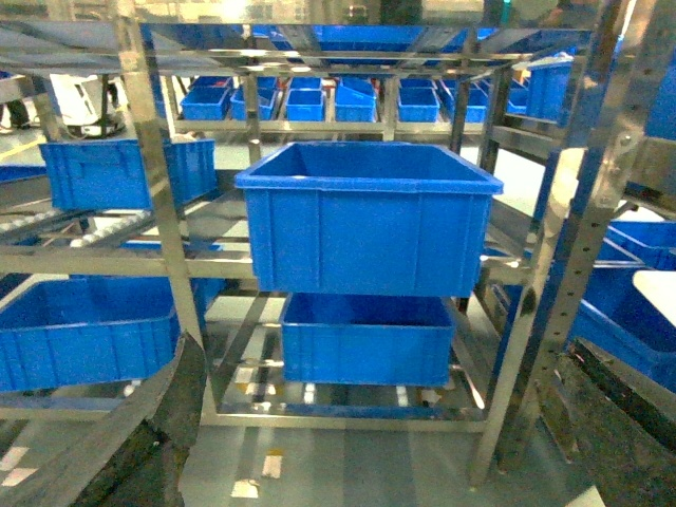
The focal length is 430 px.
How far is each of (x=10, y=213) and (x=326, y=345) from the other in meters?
0.985

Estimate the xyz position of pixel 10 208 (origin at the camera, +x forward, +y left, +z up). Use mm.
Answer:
(1195, 955, 156)

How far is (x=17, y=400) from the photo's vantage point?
0.991 metres

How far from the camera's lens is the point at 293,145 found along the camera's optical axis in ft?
3.143

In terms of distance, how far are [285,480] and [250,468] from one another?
107 mm

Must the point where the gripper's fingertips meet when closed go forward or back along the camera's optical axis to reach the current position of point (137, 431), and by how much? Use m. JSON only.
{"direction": "back", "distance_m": 0.024}

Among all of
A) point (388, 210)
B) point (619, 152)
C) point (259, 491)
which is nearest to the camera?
point (388, 210)

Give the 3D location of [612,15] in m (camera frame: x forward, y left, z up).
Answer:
(0.584, -0.369, 0.346)

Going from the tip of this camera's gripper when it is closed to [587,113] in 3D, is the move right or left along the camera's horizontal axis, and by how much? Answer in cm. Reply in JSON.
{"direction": "right", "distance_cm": 36.5}

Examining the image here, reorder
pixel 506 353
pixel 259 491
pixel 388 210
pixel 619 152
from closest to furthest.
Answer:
pixel 388 210 < pixel 619 152 < pixel 506 353 < pixel 259 491

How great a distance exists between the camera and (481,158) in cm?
133.4

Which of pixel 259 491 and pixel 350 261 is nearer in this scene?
pixel 350 261

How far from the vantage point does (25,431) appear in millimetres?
1247

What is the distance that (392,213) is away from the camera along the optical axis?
581 millimetres

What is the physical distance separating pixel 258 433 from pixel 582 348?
1.298 meters

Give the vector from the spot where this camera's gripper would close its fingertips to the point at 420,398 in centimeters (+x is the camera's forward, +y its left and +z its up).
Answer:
(128.6, -23.4, -42.2)

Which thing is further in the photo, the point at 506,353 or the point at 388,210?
the point at 506,353

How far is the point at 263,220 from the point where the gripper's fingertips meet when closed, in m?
0.515

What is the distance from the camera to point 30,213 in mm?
1243

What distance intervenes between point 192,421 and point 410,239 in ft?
1.731

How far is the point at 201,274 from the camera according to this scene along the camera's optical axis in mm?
781

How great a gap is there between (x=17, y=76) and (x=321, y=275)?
49.47 inches

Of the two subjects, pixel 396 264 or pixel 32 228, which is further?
pixel 32 228

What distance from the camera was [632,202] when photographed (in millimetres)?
725

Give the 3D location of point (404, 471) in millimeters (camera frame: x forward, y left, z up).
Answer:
(1176, -160, -582)

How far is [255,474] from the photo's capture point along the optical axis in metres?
1.156

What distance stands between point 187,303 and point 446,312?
64.0 centimetres
